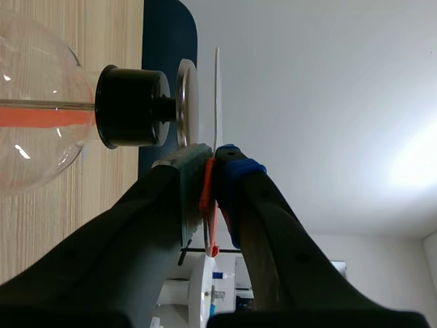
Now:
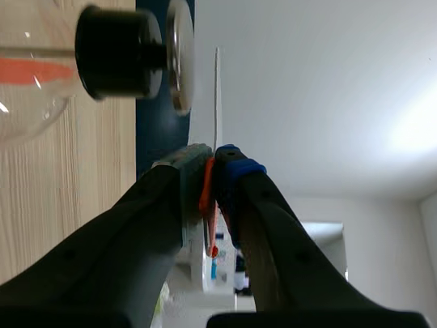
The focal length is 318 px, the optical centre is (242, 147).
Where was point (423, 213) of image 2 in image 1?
[428, 251]
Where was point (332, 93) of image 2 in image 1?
[330, 130]
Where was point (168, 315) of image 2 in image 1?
out of view
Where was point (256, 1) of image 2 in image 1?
[256, 44]
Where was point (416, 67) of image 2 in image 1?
[411, 105]
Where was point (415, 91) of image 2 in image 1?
[412, 128]
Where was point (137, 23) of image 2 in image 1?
[150, 81]
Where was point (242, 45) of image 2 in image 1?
[242, 85]
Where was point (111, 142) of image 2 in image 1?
[114, 181]
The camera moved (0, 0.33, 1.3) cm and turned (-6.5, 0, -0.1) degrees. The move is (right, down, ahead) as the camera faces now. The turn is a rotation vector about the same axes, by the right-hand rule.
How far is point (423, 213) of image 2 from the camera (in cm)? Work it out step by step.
In image 1: (428, 251)
Lens distortion: small
With the camera's turn undone = (428, 251) rotated by (6.5, 0, 0.1) degrees = (422, 213)
Disparity in x = 422 - 423 = -1 px, too small to triangulate
Estimated depth ≈ 254.8 cm
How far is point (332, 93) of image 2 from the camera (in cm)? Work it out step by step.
In image 1: (330, 130)
Lens distortion: small
With the camera's turn undone = (330, 130) rotated by (6.5, 0, 0.1) degrees = (331, 94)
Disparity in x = 331 - 332 = -1 px, too small to triangulate
Estimated depth ≈ 144.2 cm
